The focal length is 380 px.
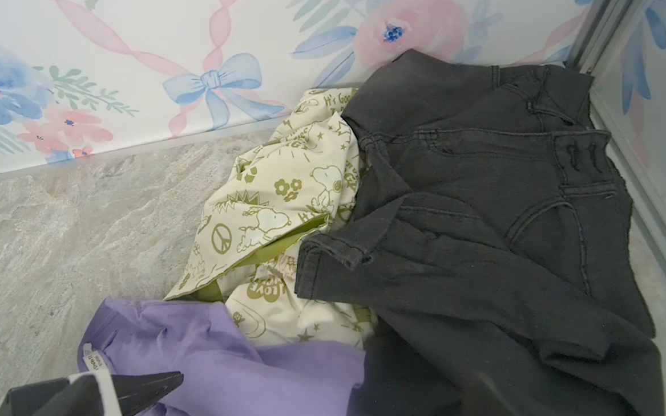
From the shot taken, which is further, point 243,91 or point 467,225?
point 243,91

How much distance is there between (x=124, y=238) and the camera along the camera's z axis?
0.507 meters

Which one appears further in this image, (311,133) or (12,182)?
(12,182)

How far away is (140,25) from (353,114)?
27.8cm

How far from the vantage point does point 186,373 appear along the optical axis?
33.2 cm

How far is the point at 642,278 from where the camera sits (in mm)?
424

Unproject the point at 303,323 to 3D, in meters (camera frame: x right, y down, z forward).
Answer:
(-0.030, 0.100, 0.366)

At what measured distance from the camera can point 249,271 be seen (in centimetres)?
40.2

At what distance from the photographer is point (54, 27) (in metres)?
0.412

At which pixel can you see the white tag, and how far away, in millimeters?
[89, 354], 427 millimeters

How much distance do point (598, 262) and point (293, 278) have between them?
0.935 ft

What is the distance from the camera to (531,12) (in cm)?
50.2

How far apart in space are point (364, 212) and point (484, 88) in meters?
0.241

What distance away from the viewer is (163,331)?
40.7 centimetres

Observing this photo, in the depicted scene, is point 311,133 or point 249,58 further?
point 249,58

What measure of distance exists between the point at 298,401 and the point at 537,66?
1.562 feet

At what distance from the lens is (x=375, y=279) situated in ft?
1.207

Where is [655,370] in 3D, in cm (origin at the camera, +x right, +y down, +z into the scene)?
(24.8, 11.6, 34.3)
